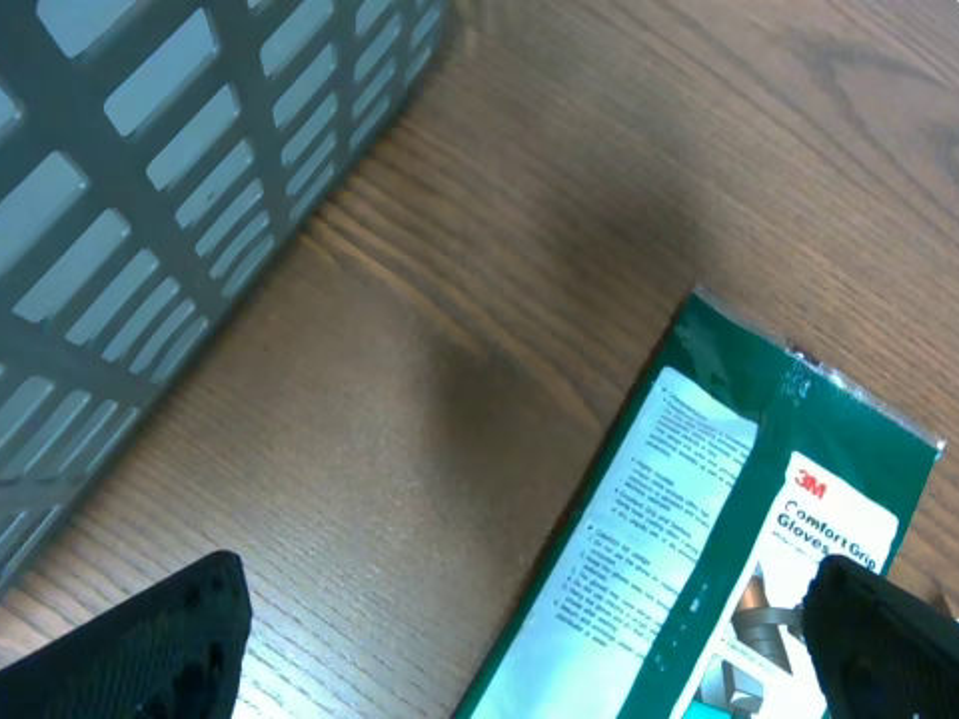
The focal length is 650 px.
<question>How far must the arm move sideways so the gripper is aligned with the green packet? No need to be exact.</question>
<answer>In the left-right direction, the green packet is displaced from the claw by 10 centimeters to the right.</answer>
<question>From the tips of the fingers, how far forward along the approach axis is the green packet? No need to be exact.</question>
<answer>To be level with the green packet, the gripper must still advance 16 centimeters.</answer>
